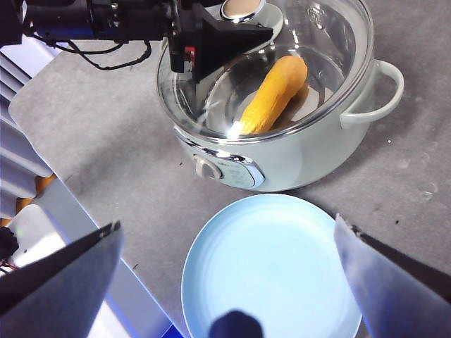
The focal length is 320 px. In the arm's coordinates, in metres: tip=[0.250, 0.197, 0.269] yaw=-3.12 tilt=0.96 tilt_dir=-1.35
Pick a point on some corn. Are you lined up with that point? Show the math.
Corn: at (274, 95)
Spot straight below the gripper: (292, 312)
Error right in the picture ≈ 0.009 m (measured in the arm's xy plane; from this camera angle, the point appears left of the landing spot)
Error up in the picture ≈ 0.226 m
Picture right, in the arm's axes = (cos(yaw), sin(yaw)) = (cos(-3.12), sin(-3.12)) = (-1.000, -0.022)
Picture up, in the arm's axes = (-sin(yaw), cos(yaw)) = (0.022, -1.000)
Move = error right * picture right + error up * picture up = 0.009 * (-1.000, -0.022) + 0.226 * (0.022, -1.000) = (-0.004, -0.226) m
Goal = tip + move = (0.250, 0.197) + (-0.004, -0.226) = (0.246, -0.029) m
Distance to move = sqrt((-0.004)^2 + (-0.226)^2) = 0.226 m
Lined up (within 0.02 m)? 0.226 >= 0.02, so no
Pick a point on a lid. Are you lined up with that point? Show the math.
Lid: at (310, 42)
Spot straight below the gripper: (292, 312)
Error right in the picture ≈ 0.061 m
Error up in the picture ≈ 0.313 m
Picture right, in the arm's axes = (cos(yaw), sin(yaw)) = (cos(-3.12), sin(-3.12)) = (-1.000, -0.022)
Picture up, in the arm's axes = (-sin(yaw), cos(yaw)) = (0.022, -1.000)
Move = error right * picture right + error up * picture up = 0.061 * (-1.000, -0.022) + 0.313 * (0.022, -1.000) = (-0.054, -0.314) m
Goal = tip + move = (0.250, 0.197) + (-0.054, -0.314) = (0.196, -0.117) m
Distance to move = sqrt((-0.054)^2 + (-0.314)^2) = 0.319 m
Lined up (within 0.02 m)? 0.319 >= 0.02, so no
